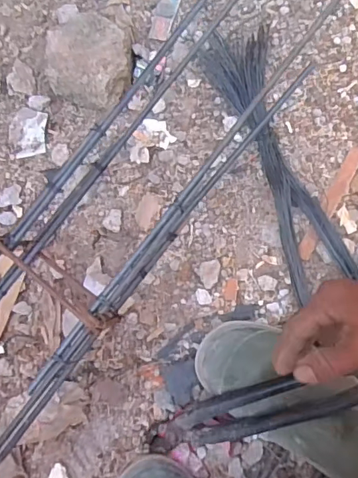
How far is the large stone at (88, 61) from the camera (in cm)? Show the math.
Endpoints: (89, 11), (90, 109)
Actual size: about 11.6 cm
Size in pixels = sqrt((90 - 89)^2 + (109 - 11)^2) = 98 px
Focal length: about 470 px
Distance = focal length * actual size / size in pixels = 470 * 11.6 / 98 = 55.6 cm
